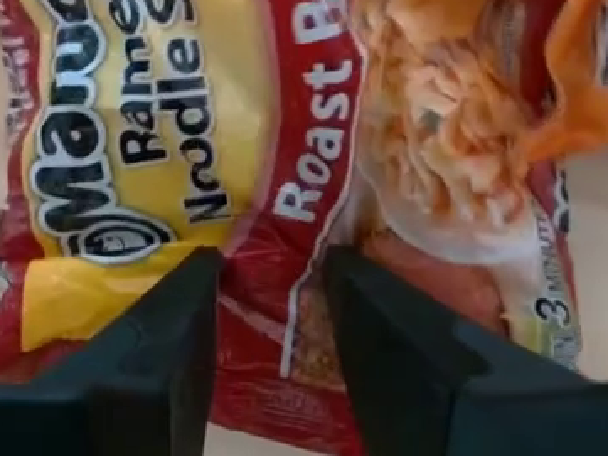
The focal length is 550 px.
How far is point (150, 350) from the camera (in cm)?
6.4
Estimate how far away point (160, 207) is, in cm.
9.6
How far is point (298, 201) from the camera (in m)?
0.092
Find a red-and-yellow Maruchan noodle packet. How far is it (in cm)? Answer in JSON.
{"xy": [273, 21], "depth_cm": 8.6}
